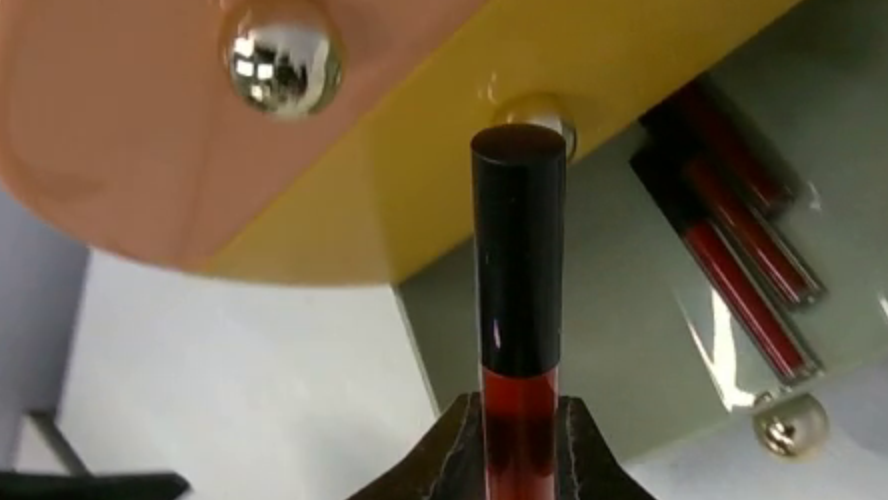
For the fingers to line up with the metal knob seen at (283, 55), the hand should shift 0.04 meters to the left.
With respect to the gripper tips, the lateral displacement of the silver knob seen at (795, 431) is 0.08 meters to the right.
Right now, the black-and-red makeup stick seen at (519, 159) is 0.06 meters from the gripper tips.
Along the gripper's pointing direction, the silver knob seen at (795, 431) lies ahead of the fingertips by 0.05 meters.
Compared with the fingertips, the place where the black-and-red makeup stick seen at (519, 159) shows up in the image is higher.
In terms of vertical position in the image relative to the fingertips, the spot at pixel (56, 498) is further down.
